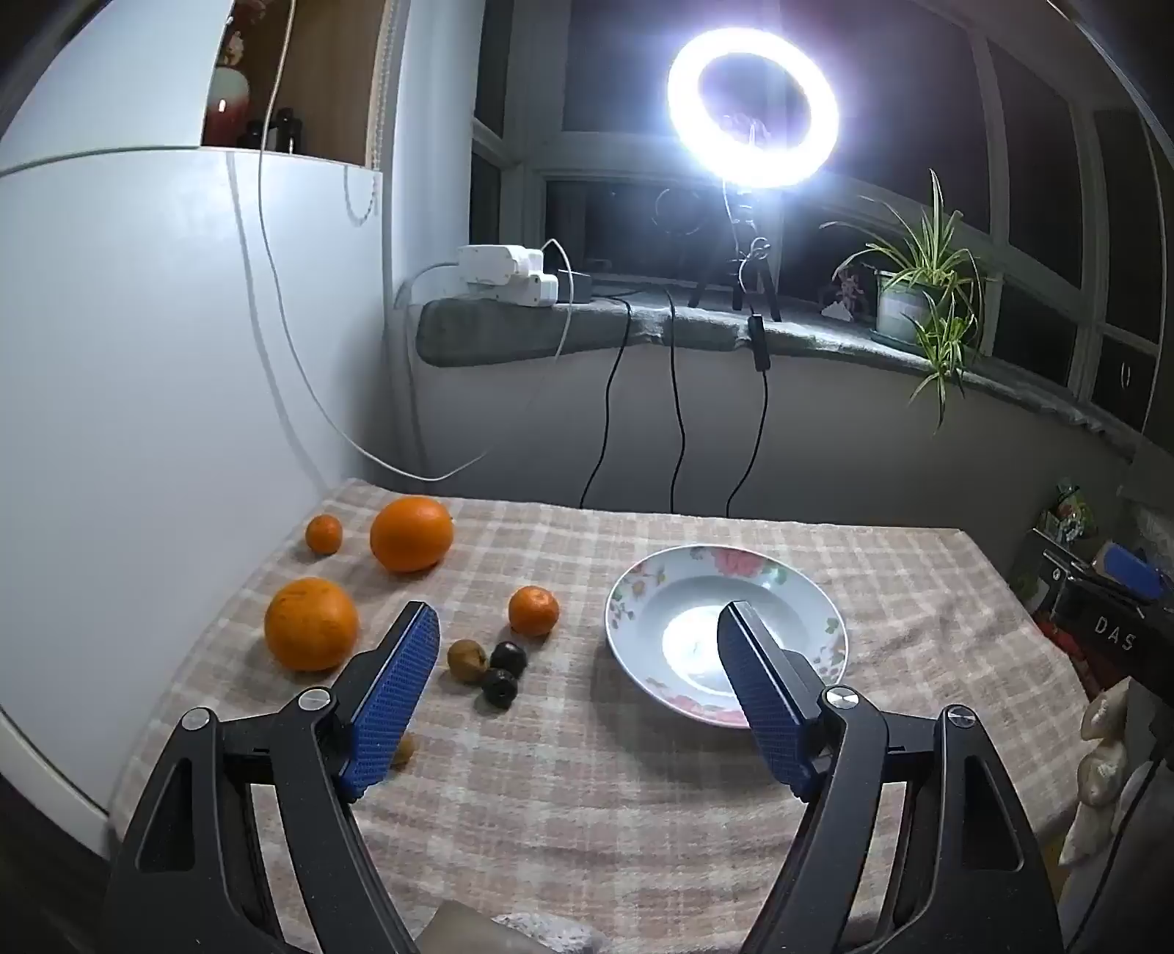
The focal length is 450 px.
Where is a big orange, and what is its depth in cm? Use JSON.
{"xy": [413, 528], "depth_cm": 35.8}
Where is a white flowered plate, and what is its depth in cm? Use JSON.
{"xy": [666, 604], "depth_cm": 33.6}
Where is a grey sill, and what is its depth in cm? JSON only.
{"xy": [462, 332], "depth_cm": 55.0}
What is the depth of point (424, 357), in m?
0.564
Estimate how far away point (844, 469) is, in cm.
56.0
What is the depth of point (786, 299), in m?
1.107
